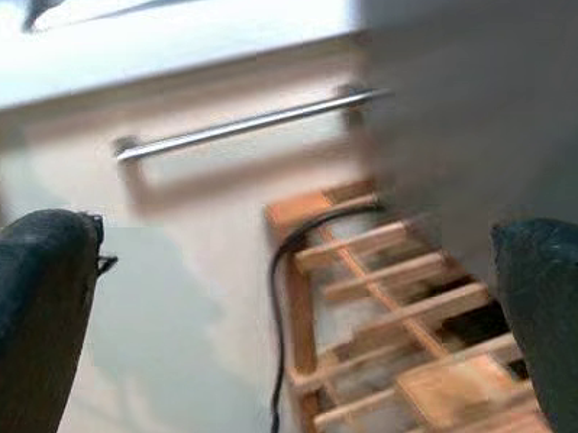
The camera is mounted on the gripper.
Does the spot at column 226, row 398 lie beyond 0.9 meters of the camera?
no

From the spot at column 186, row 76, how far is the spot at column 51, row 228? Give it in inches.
13.4 inches

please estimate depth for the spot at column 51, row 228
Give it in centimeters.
8.4 centimeters

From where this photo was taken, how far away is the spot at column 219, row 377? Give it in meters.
0.555 meters

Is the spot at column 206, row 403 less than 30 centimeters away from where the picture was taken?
no

